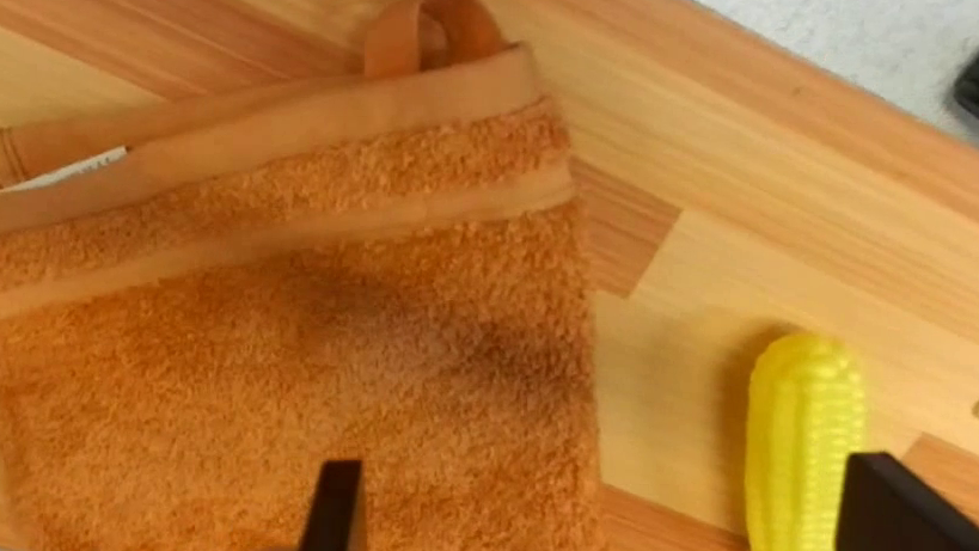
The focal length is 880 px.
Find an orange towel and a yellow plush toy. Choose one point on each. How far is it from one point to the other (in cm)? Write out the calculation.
Orange towel: at (271, 383), depth ~ 25.0 cm
Yellow plush toy: at (801, 459), depth ~ 26.4 cm
Difference across the image ~ 15.8 cm
Depth difference = 26.4 - 25.0 = 1.4 cm
Distance = sqrt(difference across the image**2 + depth difference**2) = sqrt(15.8**2 + 1.4**2) = 15.9 cm
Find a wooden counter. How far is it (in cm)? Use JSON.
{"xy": [809, 244], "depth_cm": 25.6}
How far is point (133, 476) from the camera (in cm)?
26.3
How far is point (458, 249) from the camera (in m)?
0.228
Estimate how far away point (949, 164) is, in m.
0.245
